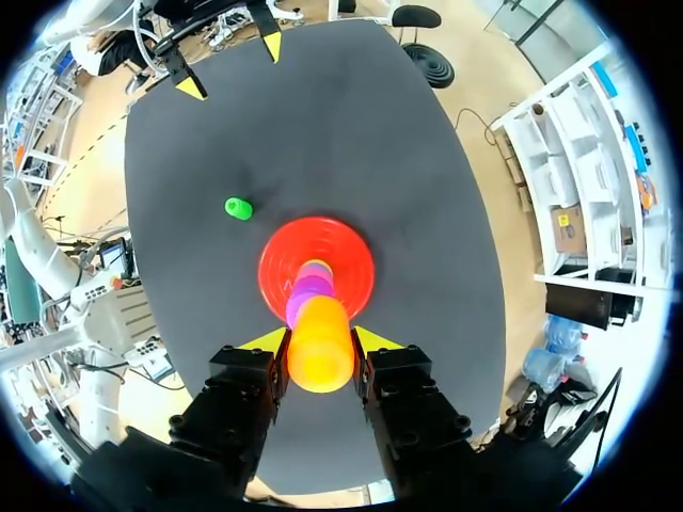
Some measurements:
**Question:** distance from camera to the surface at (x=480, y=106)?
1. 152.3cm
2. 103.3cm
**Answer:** 2.

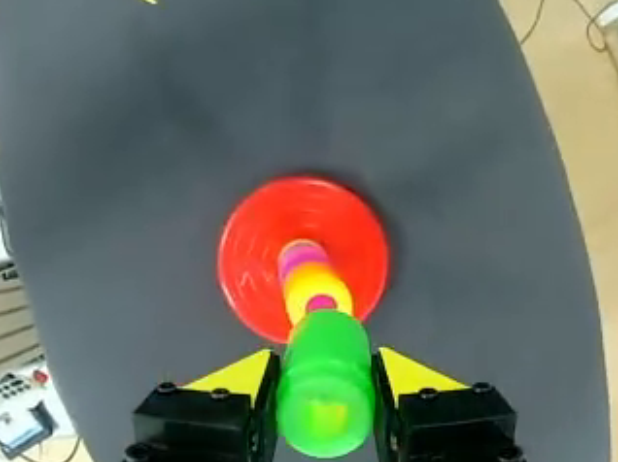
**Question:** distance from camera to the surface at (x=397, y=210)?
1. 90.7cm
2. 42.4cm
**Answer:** 2.

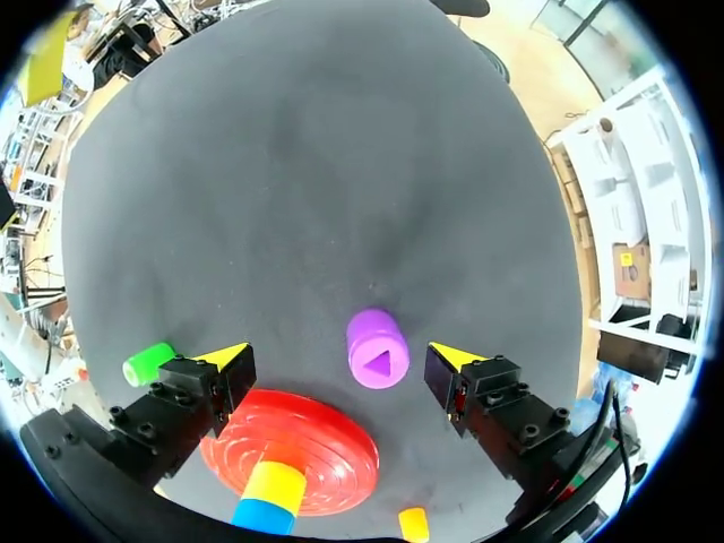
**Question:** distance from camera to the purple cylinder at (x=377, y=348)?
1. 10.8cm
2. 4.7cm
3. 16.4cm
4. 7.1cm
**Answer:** 1.

